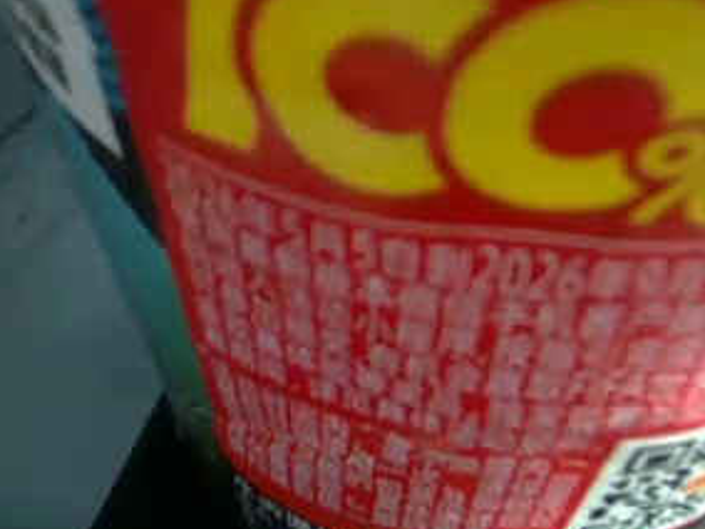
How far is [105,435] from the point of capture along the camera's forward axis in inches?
11.00

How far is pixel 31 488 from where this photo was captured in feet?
0.87

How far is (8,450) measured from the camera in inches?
10.68

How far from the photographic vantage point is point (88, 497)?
265 millimetres

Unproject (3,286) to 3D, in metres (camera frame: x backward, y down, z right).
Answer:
(-0.314, 0.009, -0.136)

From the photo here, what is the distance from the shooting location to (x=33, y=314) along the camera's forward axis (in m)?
0.31

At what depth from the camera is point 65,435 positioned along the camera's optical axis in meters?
0.28

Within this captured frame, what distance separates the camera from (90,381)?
0.29 metres

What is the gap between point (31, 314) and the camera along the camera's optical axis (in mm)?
307

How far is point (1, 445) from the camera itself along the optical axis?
272mm
